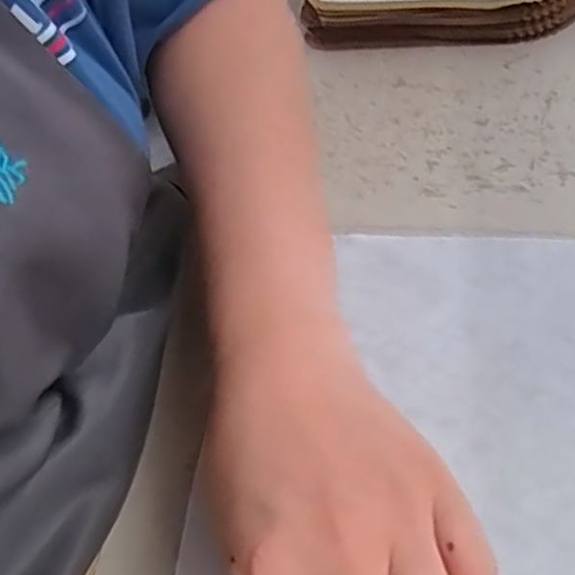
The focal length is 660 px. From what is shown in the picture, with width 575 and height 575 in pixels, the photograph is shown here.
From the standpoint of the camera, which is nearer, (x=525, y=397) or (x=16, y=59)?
(x=16, y=59)

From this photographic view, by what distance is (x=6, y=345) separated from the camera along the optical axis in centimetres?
19.7

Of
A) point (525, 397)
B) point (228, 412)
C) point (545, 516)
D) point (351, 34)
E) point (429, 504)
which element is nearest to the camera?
point (429, 504)

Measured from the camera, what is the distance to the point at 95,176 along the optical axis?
0.759 feet

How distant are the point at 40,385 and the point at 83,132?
85mm

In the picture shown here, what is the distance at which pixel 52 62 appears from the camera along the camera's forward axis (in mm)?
222

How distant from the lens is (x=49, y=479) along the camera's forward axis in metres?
0.257

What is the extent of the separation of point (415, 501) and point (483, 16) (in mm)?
351

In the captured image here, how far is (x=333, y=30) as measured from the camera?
1.471 feet

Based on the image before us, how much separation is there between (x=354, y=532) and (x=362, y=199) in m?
0.219

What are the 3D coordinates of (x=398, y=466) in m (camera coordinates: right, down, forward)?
(0.036, 0.057, 0.210)

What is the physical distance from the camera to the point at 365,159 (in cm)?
39.1

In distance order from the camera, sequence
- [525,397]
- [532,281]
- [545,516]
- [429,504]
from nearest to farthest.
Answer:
[429,504] < [545,516] < [525,397] < [532,281]

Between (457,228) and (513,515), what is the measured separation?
152 mm

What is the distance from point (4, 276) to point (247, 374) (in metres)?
0.083

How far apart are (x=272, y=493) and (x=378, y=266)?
163 mm

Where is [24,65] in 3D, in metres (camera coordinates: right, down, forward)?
(-0.082, -0.070, 0.212)

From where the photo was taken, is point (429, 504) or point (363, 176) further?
point (363, 176)

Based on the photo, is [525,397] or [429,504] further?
[525,397]

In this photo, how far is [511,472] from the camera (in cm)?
27.1

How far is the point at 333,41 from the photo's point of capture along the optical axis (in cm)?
45.2

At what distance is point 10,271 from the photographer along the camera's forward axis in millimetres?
196

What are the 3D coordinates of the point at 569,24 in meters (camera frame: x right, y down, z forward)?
(0.199, -0.185, 0.443)
